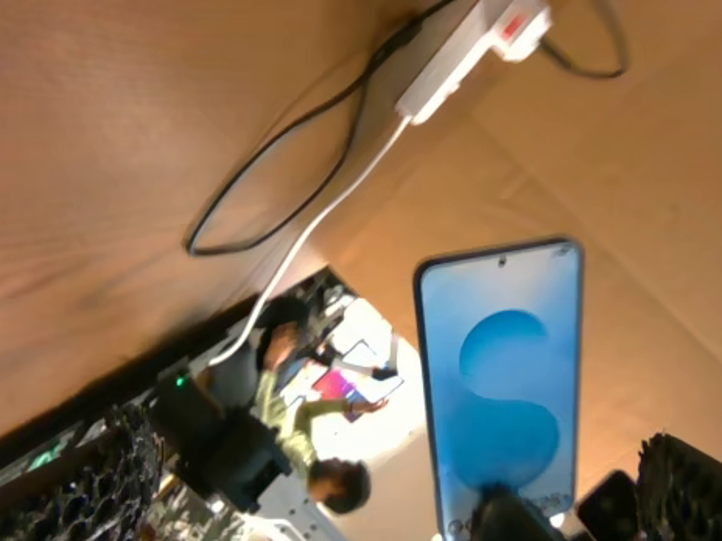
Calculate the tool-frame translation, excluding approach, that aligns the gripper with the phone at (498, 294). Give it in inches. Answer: 1.7in right, 1.3in down
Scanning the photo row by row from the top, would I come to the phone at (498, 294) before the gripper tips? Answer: yes
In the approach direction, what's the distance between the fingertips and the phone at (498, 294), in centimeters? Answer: 12.8cm
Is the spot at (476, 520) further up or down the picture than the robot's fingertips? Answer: down
